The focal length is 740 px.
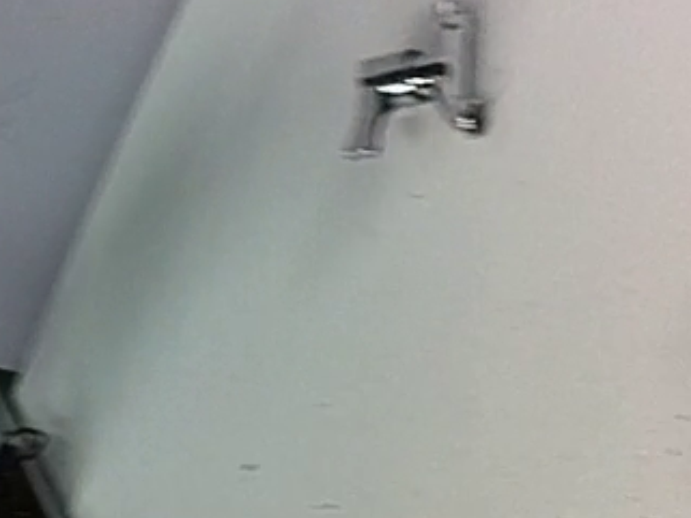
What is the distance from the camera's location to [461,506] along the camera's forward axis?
0.31 meters

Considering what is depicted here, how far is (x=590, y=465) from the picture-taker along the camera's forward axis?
28.1 cm

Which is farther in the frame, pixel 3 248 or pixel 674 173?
pixel 3 248

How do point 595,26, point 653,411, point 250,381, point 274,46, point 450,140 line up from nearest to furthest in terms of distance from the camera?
1. point 653,411
2. point 595,26
3. point 450,140
4. point 250,381
5. point 274,46

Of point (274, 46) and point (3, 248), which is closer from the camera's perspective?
point (274, 46)

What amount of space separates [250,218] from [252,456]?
152 mm

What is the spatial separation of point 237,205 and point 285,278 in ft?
0.25

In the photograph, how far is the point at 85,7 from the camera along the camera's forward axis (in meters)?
0.58

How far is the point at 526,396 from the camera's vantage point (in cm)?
30.9

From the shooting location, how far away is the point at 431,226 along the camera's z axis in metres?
0.37

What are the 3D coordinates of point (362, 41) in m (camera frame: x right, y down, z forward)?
(0.013, -0.132, 0.441)

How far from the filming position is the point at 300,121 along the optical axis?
0.46m

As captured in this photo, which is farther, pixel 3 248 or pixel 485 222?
pixel 3 248

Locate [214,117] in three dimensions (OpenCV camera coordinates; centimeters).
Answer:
(-9.5, -10.5, 53.5)

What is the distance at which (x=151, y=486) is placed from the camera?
1.534 feet

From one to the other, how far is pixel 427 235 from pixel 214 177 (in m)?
0.20

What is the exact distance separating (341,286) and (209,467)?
14.0 centimetres

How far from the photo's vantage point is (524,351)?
1.038ft

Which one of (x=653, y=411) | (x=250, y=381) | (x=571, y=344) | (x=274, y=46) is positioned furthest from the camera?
(x=274, y=46)

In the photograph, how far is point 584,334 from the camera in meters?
0.30

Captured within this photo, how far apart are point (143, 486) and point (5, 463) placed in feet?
0.63

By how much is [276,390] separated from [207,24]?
0.32m

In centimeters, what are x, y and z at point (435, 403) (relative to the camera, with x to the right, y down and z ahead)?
(4.3, 6.6, 34.0)
